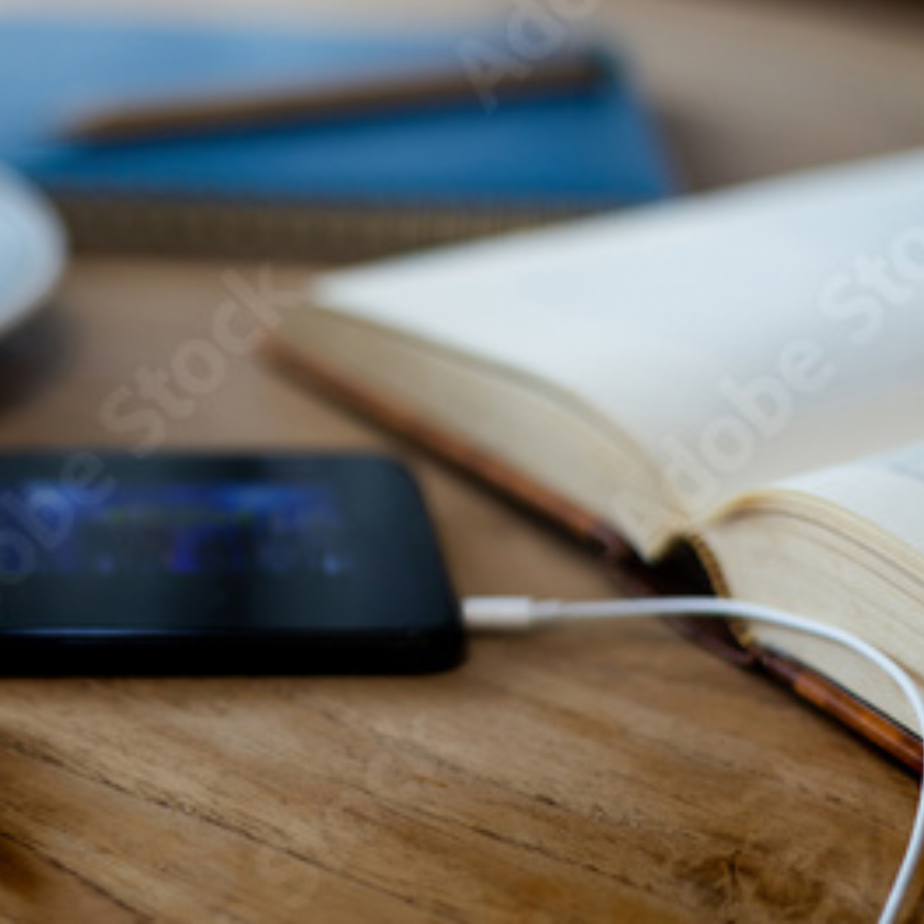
the depth at the pen on notebook at (327, 103)? I need it in cm.
Answer: 62 cm
What's the front-to-back distance from the surface at (250, 586) to the blue notebook at (295, 159), relative to the camera? I need it in cm.
Answer: 15 cm
How far does the surface at (792, 684) sit from the blue notebook at (295, 159)? I need it in cm.
Answer: 21 cm
